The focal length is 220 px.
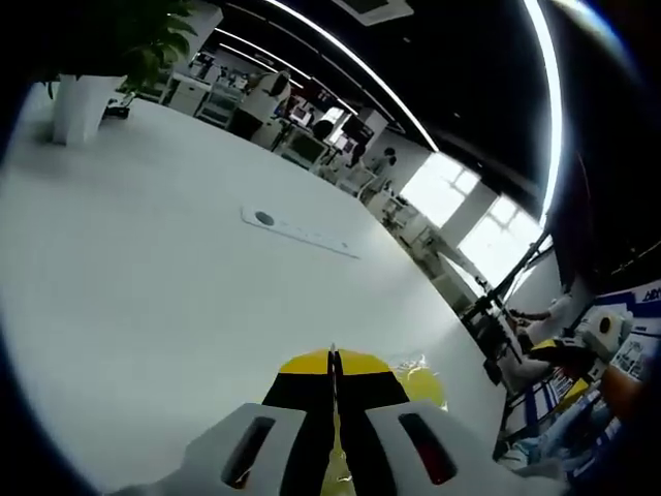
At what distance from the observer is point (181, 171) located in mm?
315

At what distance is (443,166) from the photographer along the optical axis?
491.1 cm

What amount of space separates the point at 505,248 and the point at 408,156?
3.658 m

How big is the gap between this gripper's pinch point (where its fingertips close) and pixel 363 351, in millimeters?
178

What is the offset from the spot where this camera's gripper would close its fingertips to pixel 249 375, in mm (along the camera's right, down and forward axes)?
(-71, 59, 32)

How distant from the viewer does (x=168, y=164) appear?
0.989 feet

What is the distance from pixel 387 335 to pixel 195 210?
0.364m

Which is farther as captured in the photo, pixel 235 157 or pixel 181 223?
pixel 235 157

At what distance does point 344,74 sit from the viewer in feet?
13.712

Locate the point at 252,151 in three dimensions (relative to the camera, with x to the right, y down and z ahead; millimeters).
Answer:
(-294, -349, 692)

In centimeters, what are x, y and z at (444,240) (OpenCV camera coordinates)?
(252.0, -19.3, 455.4)

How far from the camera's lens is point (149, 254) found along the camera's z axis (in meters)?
0.168

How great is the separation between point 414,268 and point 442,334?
1.198 feet

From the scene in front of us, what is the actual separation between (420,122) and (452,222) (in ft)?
8.044

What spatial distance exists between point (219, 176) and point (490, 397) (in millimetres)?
850

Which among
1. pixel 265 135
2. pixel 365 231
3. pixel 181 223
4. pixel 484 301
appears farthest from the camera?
pixel 265 135

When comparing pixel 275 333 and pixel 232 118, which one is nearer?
pixel 275 333

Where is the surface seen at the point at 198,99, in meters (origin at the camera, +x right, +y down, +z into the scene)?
(-1.646, -1.807, 1.803)

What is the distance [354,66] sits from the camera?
3.673m

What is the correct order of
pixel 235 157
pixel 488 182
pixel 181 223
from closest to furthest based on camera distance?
pixel 181 223
pixel 235 157
pixel 488 182

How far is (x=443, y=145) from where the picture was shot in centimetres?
476.0

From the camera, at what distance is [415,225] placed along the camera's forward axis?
486.5 centimetres

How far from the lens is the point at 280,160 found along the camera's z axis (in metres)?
0.828

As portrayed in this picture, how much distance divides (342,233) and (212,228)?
372 millimetres

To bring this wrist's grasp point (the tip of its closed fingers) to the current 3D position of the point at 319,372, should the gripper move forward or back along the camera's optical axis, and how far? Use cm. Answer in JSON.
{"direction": "back", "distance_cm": 4.7}

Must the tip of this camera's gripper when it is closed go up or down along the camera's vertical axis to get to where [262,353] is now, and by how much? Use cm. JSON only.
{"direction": "down", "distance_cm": 5.0}

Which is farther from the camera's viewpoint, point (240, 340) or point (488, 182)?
point (488, 182)
